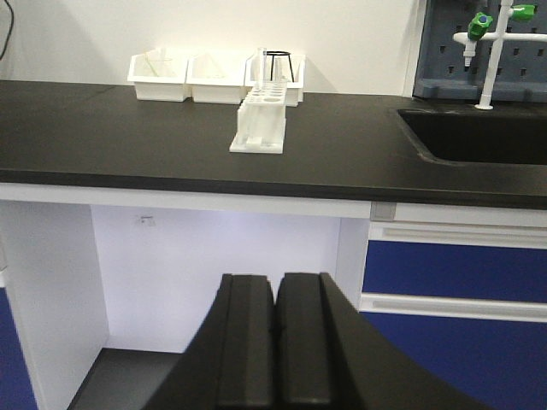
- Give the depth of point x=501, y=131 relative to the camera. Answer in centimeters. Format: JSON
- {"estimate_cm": 110.8}
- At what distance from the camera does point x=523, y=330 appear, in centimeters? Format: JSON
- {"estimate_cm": 75.4}
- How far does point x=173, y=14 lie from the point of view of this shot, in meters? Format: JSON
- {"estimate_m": 1.275}
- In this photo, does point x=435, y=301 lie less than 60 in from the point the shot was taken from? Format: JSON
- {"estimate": true}
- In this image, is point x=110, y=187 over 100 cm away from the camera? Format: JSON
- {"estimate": false}
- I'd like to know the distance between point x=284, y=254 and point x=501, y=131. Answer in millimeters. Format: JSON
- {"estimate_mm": 650}
